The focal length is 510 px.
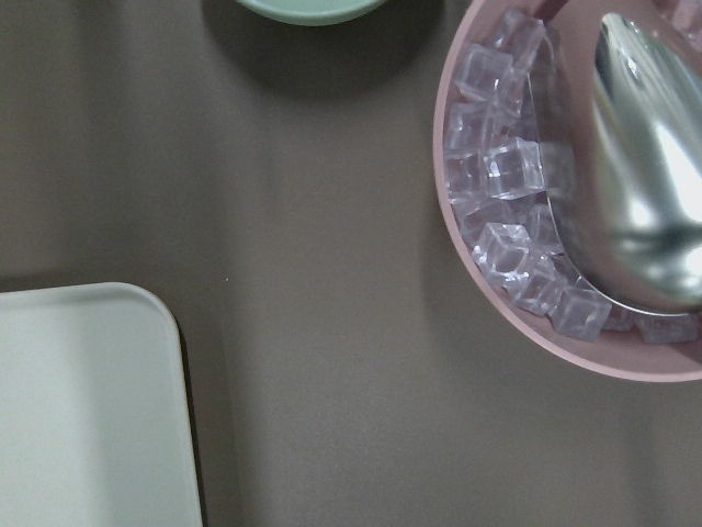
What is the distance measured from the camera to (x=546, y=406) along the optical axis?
0.311 metres

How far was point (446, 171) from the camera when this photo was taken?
23.9 cm

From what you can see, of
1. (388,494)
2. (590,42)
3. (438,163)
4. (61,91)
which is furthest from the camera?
(388,494)

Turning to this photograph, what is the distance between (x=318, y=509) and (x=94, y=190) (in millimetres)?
232

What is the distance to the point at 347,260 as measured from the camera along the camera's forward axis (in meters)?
0.299

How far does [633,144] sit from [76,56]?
290 millimetres

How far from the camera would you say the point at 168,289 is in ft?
0.973

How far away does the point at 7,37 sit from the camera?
0.924ft

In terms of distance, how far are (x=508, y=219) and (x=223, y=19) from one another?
0.192m

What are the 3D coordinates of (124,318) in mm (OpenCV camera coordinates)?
(-133, 33, 297)

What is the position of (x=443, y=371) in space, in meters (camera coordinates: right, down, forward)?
(0.055, 0.066, 0.307)

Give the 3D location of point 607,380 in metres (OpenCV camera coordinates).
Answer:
(0.156, 0.073, 0.311)

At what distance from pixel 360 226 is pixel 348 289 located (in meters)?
0.038

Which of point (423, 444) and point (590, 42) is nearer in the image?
point (590, 42)

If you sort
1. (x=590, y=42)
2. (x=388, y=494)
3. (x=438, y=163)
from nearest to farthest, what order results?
(x=438, y=163) < (x=590, y=42) < (x=388, y=494)

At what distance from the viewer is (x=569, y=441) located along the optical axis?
1.027 feet

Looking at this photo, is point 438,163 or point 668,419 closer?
point 438,163

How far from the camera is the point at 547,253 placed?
240 millimetres

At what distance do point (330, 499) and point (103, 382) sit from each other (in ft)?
0.503

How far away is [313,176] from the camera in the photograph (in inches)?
11.57

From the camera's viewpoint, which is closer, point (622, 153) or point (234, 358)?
point (622, 153)

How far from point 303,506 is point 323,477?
22mm

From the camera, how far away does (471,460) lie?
312 millimetres
